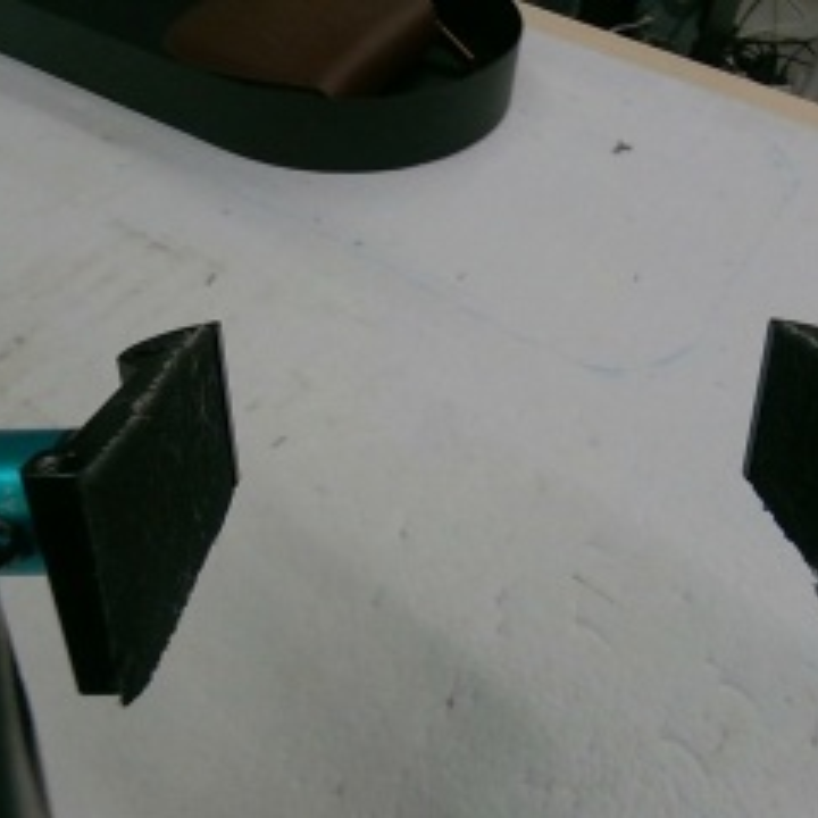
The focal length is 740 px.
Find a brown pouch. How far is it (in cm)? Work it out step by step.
Pixel: (328, 46)
Opposite edges: (168, 49), (424, 49)
Apparent size = 424 - 168 = 256 px
Physical size: about 10.5 cm
Depth = focal length * physical size / apparent size = 740 * 10.5 / 256 = 30.4 cm
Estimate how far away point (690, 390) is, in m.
0.218
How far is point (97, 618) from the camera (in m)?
0.073
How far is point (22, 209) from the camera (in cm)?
25.4
